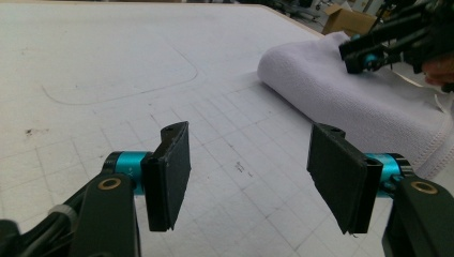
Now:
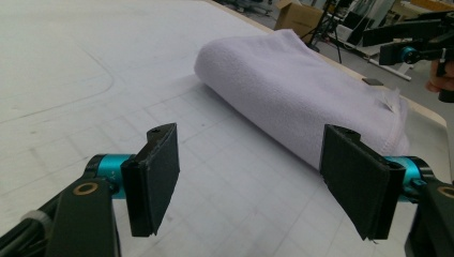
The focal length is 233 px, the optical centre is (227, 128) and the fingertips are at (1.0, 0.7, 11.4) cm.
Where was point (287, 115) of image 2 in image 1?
[337, 113]
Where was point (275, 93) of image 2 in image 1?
[326, 95]
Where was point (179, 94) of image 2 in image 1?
[249, 86]
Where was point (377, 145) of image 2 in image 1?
[424, 139]
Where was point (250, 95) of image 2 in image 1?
[303, 97]
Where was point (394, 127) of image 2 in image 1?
[444, 124]
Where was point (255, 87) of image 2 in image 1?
[308, 90]
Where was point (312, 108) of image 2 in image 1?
[360, 107]
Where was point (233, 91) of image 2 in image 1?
[290, 93]
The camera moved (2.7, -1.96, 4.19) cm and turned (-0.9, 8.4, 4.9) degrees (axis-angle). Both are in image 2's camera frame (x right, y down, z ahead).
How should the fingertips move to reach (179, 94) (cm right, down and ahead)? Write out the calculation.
Same point in image 1: (249, 86)
Lens distortion: small
Corrected for the turn = (249, 86) rotated by (0.9, -8.4, -4.9) degrees = (211, 82)
Shift in x = 211 - 179 = 32 px
Pixels from centre = 211 - 227 = -16 px
Depth = (focal length × move right - pixels from centre × move ahead) / shift = (233 × 2.7 - (-16) × 4.19) / 32 = (629.1 - (-67.04)) / 32 = 696.14 / 32 = 21.8 cm
Right of the camera = (x - centre x) × depth / focal length = (179 - 227) × 21.8 / 233 = -4.5 cm
Down from the camera = (y - centre y) × depth / focal length = (94 - 128) × 21.8 / 233 = -3.2 cm
Offset = (right, down, depth) - fingertips = (-4.5, -3.2, 21.8) - (1.0, 0.7, 11.4) = (-5.5, -3.9, 10.4) cm
If I closed now, would that point be between the fingertips? no
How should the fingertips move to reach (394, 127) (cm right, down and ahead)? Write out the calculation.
Same point in image 1: (444, 124)
Lens distortion: small
Corrected for the turn = (444, 124) rotated by (0.9, -8.4, -4.9) degrees = (387, 106)
Shift in y = 106 - 127 = -21 px
Pixels from centre = 106 - 128 = -22 px
Depth = (focal length × move down - pixels from centre × move ahead) / shift = (233 × (-1.96) - (-22) × 4.19) / (-21) = (-456.68 - (-92.18)) / (-21) = -364.5 / (-21) = 17.4 cm
Right of the camera = (x - centre x) × depth / focal length = (394 - 227) × 17.4 / 233 = 12.5 cm
Down from the camera = (y - centre y) × depth / focal length = (127 - 128) × 17.4 / 233 = -0.1 cm
Offset = (right, down, depth) - fingertips = (12.5, -0.1, 17.4) - (1.0, 0.7, 11.4) = (11.5, -0.8, 6.0) cm
If I closed now, would that point be between the fingertips? no
